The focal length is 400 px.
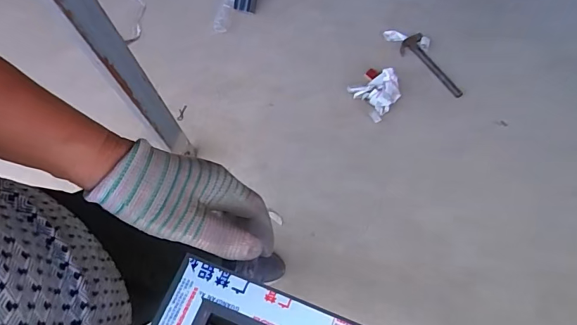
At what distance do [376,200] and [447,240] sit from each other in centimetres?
23.5

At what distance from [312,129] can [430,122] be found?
403 mm

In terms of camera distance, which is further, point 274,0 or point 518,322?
point 274,0

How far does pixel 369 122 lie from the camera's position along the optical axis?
136.5 centimetres

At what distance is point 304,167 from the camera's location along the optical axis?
1.307m

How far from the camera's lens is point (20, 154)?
0.287 metres

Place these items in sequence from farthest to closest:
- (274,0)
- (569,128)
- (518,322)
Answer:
(274,0) > (569,128) > (518,322)

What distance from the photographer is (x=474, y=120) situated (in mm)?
1352

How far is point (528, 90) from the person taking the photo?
4.452 ft

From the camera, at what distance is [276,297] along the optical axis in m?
0.336

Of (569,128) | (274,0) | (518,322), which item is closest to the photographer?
(518,322)

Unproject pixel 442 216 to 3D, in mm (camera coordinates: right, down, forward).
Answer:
(467, 164, 1221)

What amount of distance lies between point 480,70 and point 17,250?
149.3 centimetres

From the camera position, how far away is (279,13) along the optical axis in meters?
1.555

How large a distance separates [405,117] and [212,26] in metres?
0.810

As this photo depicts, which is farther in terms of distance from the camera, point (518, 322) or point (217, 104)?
point (217, 104)

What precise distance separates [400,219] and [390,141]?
0.270 m

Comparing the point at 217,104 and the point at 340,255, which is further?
the point at 217,104

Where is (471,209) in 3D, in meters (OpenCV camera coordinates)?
(0.550, 0.141, 1.207)

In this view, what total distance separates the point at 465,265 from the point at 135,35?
1.413 meters

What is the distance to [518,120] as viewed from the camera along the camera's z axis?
1.321m

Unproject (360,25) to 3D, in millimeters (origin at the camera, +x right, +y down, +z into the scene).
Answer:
(272, -516, 1518)

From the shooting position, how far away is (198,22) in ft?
5.162
